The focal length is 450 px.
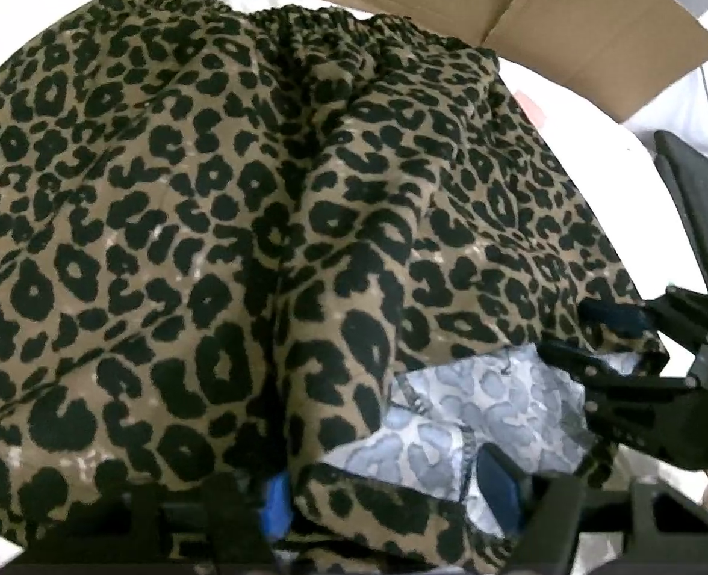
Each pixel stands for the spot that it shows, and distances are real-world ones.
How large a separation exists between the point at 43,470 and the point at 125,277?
0.304 ft

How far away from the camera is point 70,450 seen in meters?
0.142

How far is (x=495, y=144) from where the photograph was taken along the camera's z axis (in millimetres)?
335

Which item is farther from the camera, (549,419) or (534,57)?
(534,57)

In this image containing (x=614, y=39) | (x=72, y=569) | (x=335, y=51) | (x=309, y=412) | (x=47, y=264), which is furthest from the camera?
(x=614, y=39)

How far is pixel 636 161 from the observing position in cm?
45.8

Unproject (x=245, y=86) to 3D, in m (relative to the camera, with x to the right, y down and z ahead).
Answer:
(-0.065, -0.119, 0.237)

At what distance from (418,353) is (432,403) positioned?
2.7 centimetres

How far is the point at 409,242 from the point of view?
17.1 centimetres

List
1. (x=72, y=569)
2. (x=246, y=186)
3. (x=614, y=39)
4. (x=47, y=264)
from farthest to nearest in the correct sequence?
(x=614, y=39) → (x=246, y=186) → (x=47, y=264) → (x=72, y=569)

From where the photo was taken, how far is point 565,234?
0.319m

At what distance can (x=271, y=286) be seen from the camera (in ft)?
0.675

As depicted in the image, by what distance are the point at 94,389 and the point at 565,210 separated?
0.339m

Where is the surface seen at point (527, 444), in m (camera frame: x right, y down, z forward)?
(0.094, 0.084, 0.217)

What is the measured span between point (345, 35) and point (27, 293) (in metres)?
0.272

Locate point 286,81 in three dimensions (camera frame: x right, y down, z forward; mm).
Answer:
(-46, -136, 267)

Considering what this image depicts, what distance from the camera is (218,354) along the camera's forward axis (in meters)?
0.181

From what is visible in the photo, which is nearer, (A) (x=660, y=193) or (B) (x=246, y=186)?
(B) (x=246, y=186)

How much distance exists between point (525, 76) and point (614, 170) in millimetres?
148

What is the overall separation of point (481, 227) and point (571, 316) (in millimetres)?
86

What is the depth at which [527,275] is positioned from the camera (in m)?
0.265

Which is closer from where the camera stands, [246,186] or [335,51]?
[246,186]

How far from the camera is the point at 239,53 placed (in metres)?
0.239
